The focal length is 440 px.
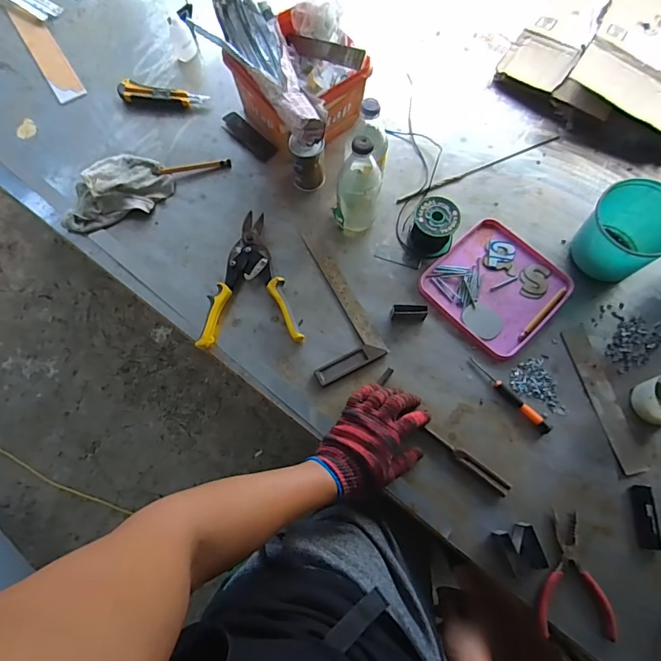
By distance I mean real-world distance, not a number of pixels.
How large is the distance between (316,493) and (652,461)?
0.477 meters

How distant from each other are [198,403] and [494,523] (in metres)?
1.036

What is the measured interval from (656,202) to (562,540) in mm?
500

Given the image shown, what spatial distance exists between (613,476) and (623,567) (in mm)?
114

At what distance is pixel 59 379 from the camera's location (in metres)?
1.434

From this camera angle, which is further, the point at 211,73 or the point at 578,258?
the point at 211,73

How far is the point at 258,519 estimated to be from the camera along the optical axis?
44.2 centimetres

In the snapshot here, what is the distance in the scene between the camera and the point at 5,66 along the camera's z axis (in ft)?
2.838

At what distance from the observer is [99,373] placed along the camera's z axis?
4.727 ft

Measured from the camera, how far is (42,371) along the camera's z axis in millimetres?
1436

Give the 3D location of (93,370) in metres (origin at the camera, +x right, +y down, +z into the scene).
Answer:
(-0.777, 0.131, 1.444)

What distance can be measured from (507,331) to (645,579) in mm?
361

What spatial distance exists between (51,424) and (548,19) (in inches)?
65.43

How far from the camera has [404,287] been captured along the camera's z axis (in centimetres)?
70.8

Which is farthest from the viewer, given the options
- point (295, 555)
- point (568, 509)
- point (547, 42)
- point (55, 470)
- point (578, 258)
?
point (55, 470)

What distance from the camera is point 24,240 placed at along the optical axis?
159.6 cm

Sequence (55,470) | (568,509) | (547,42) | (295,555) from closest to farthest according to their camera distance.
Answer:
(295,555) < (568,509) < (547,42) < (55,470)

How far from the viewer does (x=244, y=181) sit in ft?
2.547

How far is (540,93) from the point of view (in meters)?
0.821

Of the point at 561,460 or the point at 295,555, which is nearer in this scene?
the point at 295,555

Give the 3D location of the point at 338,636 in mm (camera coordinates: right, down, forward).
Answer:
(8, 320, 462)

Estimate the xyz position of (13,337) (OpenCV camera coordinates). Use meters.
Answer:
(-1.068, 0.025, 1.487)

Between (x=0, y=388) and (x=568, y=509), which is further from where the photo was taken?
(x=0, y=388)
